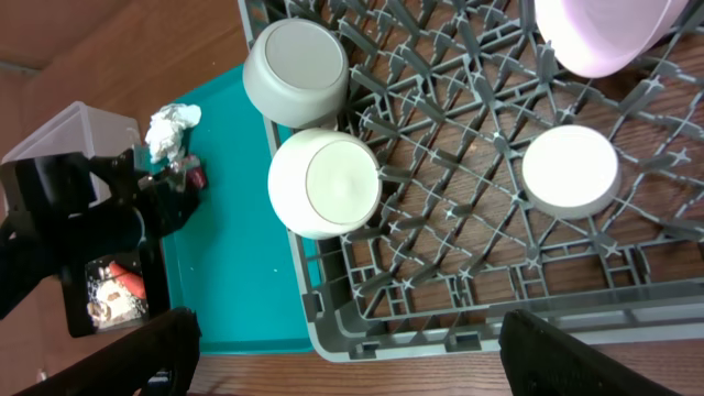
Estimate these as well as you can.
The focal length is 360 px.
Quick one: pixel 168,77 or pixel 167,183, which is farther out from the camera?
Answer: Pixel 168,77.
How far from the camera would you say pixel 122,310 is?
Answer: Around 66.7cm.
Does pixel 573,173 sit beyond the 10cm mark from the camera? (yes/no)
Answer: Yes.
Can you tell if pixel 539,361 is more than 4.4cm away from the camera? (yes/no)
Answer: Yes.
